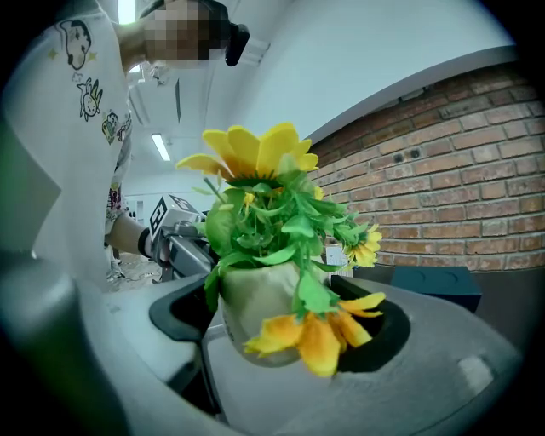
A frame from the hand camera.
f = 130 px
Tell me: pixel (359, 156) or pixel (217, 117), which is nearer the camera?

Pixel (359, 156) is closer.

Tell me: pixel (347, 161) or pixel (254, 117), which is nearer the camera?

Pixel (347, 161) is closer.

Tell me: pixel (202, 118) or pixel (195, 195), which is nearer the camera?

Pixel (202, 118) is closer.

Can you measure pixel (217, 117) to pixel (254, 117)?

approx 156.3 cm

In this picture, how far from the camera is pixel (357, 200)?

53.0 cm.

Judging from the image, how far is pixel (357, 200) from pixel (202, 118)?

Approximately 286.5 cm.

